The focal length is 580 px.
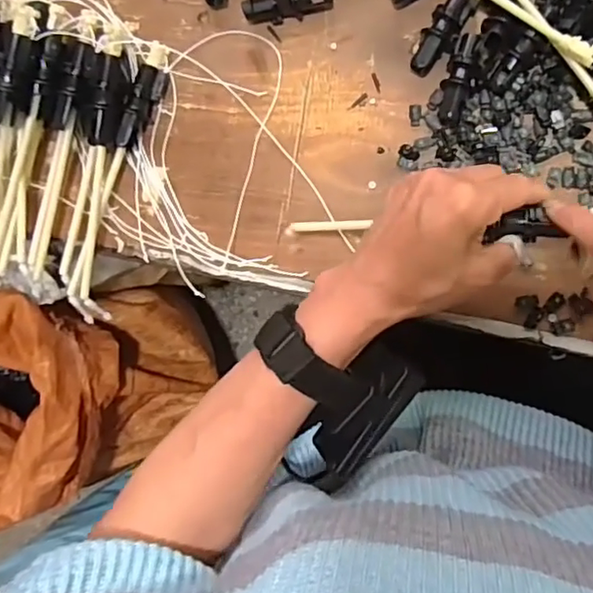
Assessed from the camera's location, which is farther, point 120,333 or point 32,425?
point 120,333

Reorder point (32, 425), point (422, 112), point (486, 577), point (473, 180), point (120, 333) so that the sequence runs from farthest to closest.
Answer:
point (120, 333), point (32, 425), point (422, 112), point (473, 180), point (486, 577)

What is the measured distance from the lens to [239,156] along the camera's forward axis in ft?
1.45

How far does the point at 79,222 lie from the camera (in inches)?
18.15

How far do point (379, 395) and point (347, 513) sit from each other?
0.08 metres

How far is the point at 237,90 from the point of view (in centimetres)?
43.1

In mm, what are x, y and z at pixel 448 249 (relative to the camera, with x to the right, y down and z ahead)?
(80, -26, 294)

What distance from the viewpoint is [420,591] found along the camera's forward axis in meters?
0.22

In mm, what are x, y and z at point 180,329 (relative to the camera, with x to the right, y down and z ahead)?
(-161, 40, 883)

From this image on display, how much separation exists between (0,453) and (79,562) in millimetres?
622

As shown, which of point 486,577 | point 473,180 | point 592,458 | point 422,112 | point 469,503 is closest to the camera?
point 486,577

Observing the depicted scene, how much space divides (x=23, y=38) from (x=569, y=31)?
1.235ft

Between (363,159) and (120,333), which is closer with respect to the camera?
(363,159)

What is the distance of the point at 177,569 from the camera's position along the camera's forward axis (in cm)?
30.6

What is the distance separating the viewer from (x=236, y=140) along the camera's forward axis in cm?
44.1

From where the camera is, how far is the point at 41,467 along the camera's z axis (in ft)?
2.46

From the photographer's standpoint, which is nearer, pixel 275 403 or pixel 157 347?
pixel 275 403

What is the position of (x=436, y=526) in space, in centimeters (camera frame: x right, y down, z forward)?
(5.9, 9.2, 24.7)

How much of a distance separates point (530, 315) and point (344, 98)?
20.8 cm

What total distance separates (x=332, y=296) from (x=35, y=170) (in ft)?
0.94

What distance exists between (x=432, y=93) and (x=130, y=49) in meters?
0.24

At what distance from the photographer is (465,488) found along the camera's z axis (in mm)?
282

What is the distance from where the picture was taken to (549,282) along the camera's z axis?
1.258 feet
